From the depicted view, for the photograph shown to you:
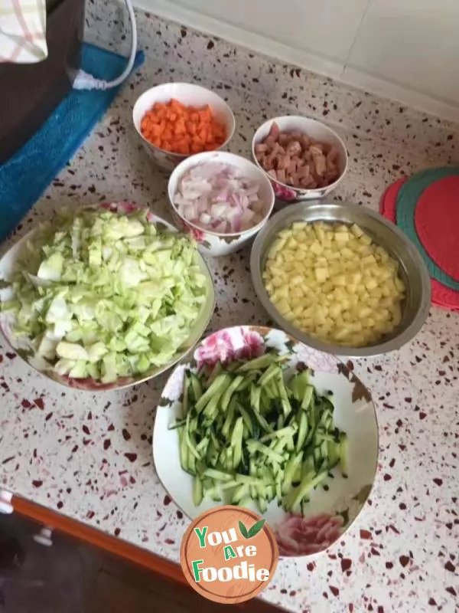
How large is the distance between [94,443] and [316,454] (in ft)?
0.92

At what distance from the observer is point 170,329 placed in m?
0.73

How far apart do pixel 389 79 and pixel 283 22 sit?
21 cm

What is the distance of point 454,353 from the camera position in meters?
0.89

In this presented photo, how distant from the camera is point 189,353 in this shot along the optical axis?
759 millimetres

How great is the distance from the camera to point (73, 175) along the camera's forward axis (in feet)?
3.13

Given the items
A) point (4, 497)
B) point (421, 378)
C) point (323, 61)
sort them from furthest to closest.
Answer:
point (323, 61), point (421, 378), point (4, 497)

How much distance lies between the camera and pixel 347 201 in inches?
40.1

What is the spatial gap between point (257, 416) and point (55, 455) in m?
0.25

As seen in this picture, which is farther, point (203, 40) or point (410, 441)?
point (203, 40)

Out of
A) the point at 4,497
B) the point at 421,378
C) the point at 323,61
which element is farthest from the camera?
the point at 323,61

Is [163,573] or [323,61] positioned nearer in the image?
[163,573]

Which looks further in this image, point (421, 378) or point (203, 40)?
point (203, 40)

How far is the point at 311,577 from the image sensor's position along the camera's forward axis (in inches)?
26.5

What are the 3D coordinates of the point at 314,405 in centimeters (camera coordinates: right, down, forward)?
(11, 13, 76)

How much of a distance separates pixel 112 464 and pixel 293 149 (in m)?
0.58

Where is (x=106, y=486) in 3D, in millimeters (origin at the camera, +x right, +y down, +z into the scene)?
(-148, 217, 695)

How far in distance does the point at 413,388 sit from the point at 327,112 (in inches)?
21.9

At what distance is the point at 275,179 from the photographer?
920 mm

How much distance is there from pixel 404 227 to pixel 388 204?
6 cm

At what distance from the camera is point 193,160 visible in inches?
35.5

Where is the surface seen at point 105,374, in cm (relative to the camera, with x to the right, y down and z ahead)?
(-15, 8, 70)

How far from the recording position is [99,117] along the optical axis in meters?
1.03
